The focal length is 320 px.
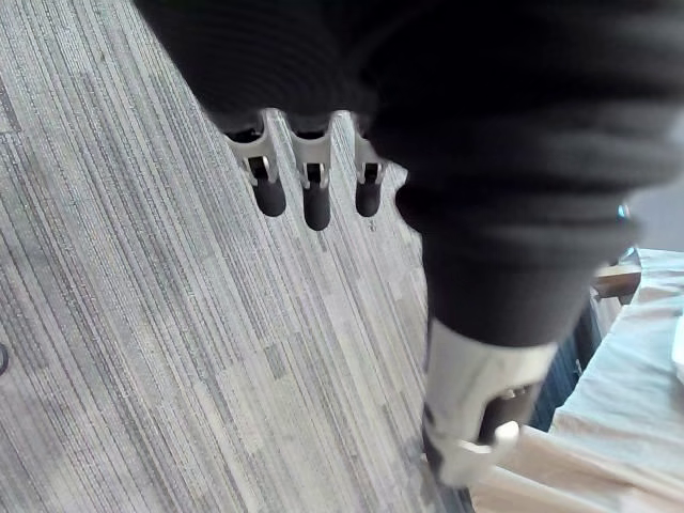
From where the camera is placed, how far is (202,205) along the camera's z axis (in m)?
0.63

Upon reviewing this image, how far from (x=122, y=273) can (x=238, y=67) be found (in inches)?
22.77

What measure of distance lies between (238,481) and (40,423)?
0.33 m

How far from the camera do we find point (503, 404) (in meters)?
0.07

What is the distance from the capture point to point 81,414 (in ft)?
1.55

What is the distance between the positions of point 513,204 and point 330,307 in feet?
2.48

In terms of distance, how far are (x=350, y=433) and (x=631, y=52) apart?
850 mm

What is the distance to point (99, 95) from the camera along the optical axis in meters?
0.55

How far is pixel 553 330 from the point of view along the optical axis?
0.213ft

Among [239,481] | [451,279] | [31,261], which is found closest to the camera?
[451,279]

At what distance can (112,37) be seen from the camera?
57.1 cm

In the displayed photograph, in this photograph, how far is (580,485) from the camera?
0.68 metres

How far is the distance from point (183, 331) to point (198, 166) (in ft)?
1.04

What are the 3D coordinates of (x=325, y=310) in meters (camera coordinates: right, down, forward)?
(-0.062, 0.107, 0.785)

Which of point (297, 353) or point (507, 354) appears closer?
point (507, 354)

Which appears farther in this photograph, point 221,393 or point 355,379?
point 355,379

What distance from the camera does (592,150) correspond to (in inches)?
1.96

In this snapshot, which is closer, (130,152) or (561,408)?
(130,152)

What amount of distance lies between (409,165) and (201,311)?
62.0 centimetres

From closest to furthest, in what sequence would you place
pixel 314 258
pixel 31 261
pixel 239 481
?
pixel 31 261
pixel 239 481
pixel 314 258

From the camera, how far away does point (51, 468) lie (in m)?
0.44

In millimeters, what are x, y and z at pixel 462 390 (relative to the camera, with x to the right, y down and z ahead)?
(25, 27, 72)

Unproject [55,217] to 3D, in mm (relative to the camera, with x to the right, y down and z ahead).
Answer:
(-442, -73, 484)
